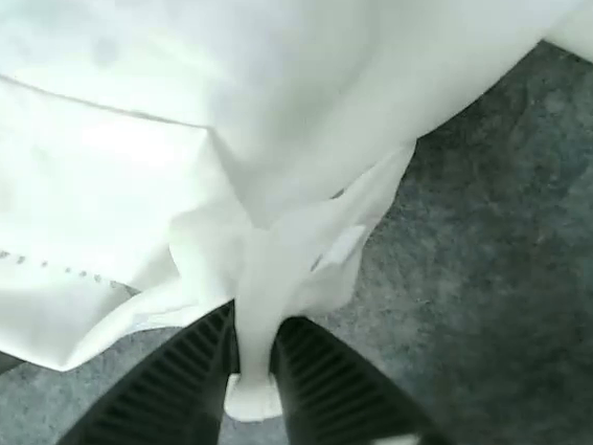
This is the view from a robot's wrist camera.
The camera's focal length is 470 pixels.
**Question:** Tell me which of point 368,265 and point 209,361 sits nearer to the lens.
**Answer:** point 209,361

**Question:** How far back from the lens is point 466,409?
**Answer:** 7.9 inches

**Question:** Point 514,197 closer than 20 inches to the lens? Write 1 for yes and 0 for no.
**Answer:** 1

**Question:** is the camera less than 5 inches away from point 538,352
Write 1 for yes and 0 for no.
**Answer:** 0

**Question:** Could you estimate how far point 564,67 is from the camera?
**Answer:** 7.0 inches

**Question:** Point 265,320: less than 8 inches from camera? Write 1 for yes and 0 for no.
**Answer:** 1

